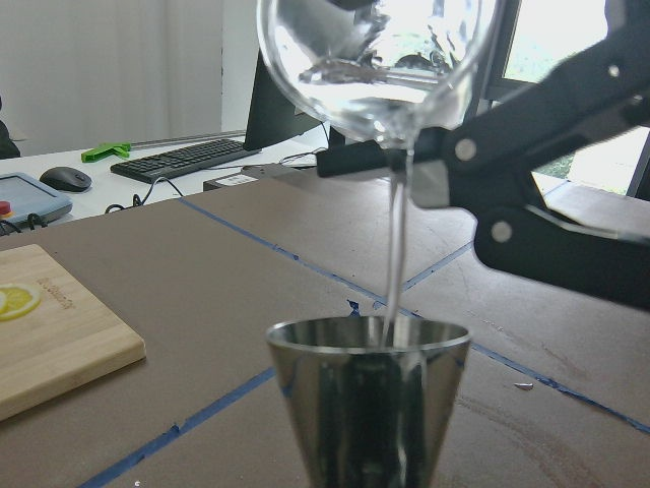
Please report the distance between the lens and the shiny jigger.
10.9 centimeters
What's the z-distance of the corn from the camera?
I don't see any corn in this image.
